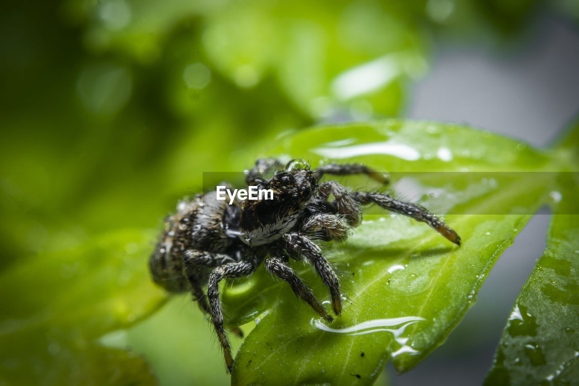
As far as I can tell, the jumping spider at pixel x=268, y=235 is 17 millimeters from the camera.
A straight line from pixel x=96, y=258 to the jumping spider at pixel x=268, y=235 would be 8 millimeters long.
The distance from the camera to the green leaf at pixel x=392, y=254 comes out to 15 millimeters.
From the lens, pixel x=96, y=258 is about 20 millimeters away.
